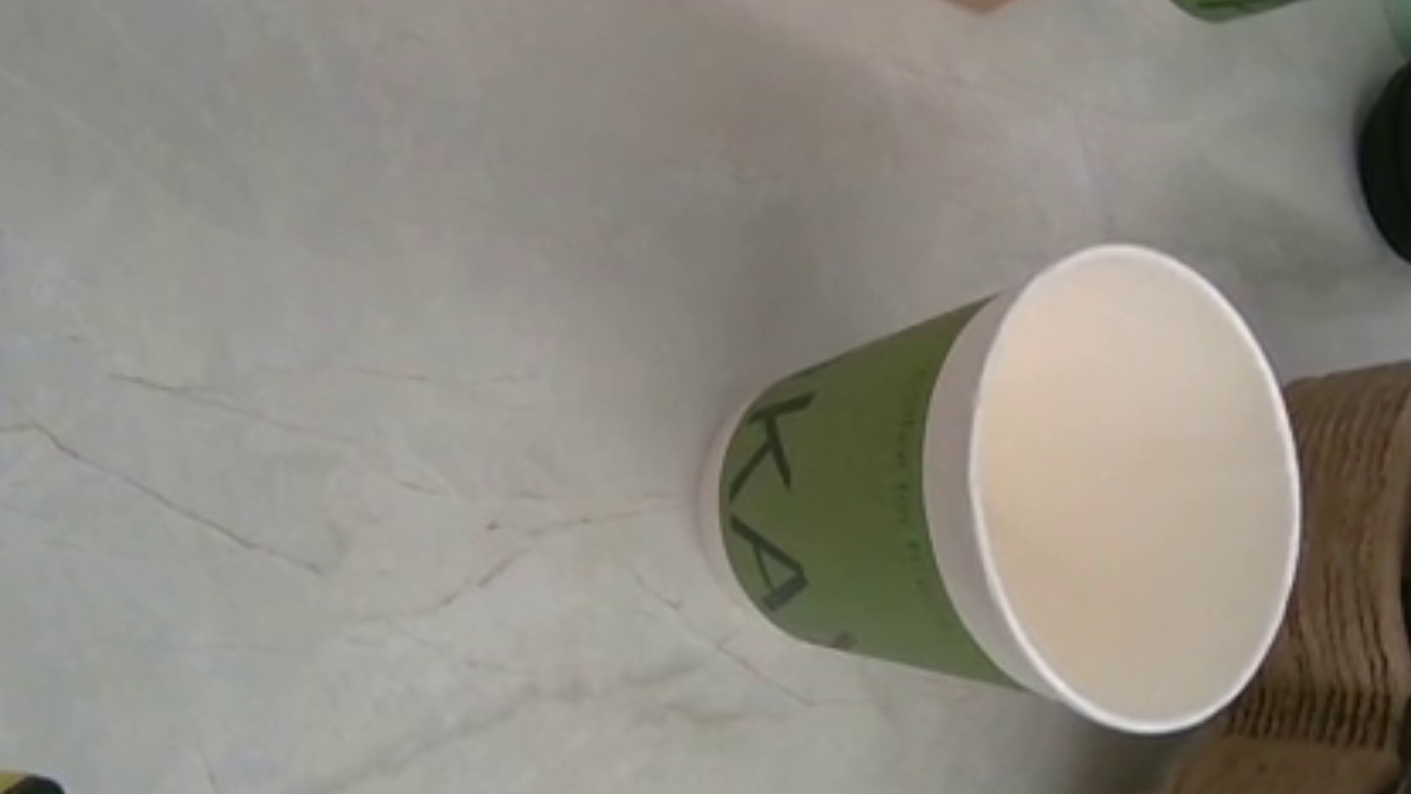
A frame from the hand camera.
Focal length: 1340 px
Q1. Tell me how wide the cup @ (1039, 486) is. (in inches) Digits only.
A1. 3.1

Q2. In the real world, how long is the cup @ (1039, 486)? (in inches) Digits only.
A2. 4.5

